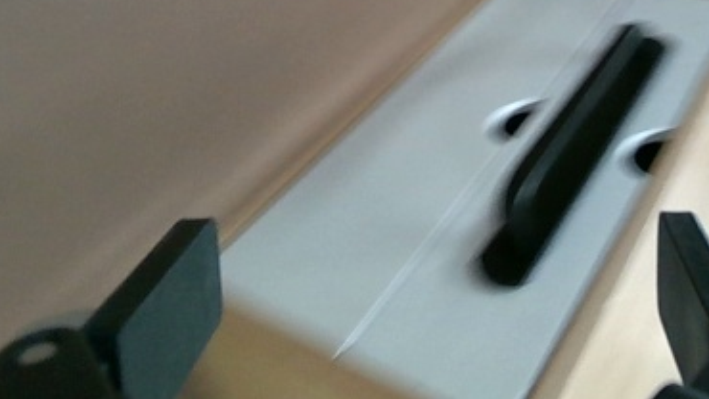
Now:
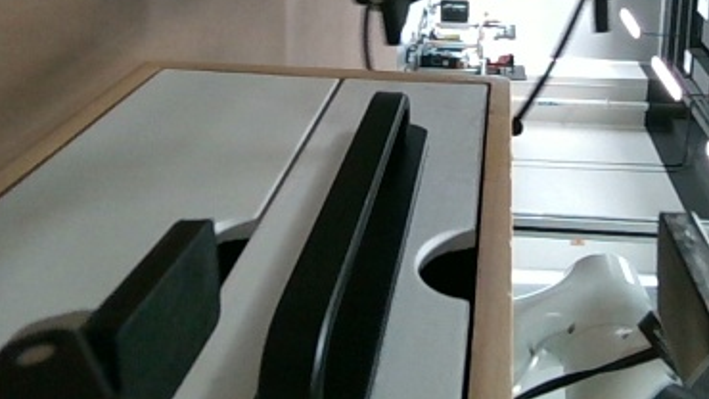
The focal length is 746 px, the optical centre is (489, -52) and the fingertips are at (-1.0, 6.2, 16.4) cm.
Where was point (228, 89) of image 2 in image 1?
out of view
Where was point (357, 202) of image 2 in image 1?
[582, 105]
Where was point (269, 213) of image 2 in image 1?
[545, 96]
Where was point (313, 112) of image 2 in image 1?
[595, 19]
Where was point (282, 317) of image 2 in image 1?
[520, 170]
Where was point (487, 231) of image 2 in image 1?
[683, 131]
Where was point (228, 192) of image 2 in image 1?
[526, 78]
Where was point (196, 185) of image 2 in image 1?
[511, 70]
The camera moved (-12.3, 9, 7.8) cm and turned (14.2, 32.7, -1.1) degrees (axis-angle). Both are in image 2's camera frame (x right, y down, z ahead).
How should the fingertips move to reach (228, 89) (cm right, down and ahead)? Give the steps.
Match in image 1: out of view, so can't triangulate
Depth ≈ 39.8 cm
Right of the camera = (x - centre x) × depth / focal length = (228 - 489) × 39.8 / 746 = -13.9 cm
Down from the camera = (y - centre y) × depth / focal length = (89 - (-52)) × 39.8 / 746 = 7.5 cm
From the fingertips = (right, down, depth) - fingertips = (-13.9, 7.5, 39.8) - (-1.0, 6.2, 16.4) = (-12.9, 1.3, 23.4) cm
Between the fingers? no
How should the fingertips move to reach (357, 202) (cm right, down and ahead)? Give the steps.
Match in image 1: (582, 105)
Lens distortion: small
Without the rotation = (582, 105) rotated by (-14.2, -32.7, 1.1) degrees = (110, 346)
Disparity in x = 110 - 357 = -247 px
Pixels from centre = 110 - 489 = -379 px
Depth = (focal length × move right - pixels from centre × move ahead) / disparity = (746 × (-12.3) - (-379) × 7.8) / (-247) = (-9175.8 - (-2956.2)) / (-247) = -6219.6 / (-247) = 25.2 cm
Right of the camera = (x - centre x) × depth / focal length = (357 - 489) × 25.2 / 746 = -4.5 cm
Down from the camera = (y - centre y) × depth / focal length = (202 - (-52)) × 25.2 / 746 = 8.6 cm
From the fingertips = (right, down, depth) - fingertips = (-4.5, 8.6, 25.2) - (-1.0, 6.2, 16.4) = (-3.5, 2.4, 8.8) cm
Between the fingers? no
